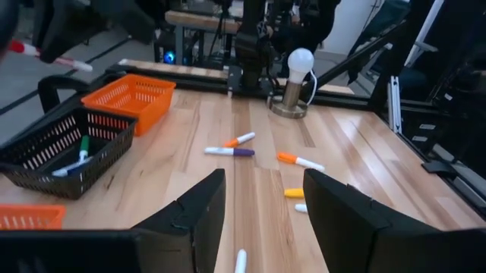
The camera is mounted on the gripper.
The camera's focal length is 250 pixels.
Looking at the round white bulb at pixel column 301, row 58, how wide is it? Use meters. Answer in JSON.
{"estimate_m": 0.054}
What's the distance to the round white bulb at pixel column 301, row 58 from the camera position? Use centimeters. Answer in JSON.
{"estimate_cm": 54.2}
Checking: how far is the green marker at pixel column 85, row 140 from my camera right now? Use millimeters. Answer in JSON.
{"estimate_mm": 400}
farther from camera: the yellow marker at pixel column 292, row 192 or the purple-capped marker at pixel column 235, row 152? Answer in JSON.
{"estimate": "purple-capped marker"}
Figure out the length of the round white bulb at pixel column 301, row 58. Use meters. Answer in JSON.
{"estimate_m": 0.077}
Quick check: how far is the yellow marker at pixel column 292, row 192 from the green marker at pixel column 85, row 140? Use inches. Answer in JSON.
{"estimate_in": 13.5}
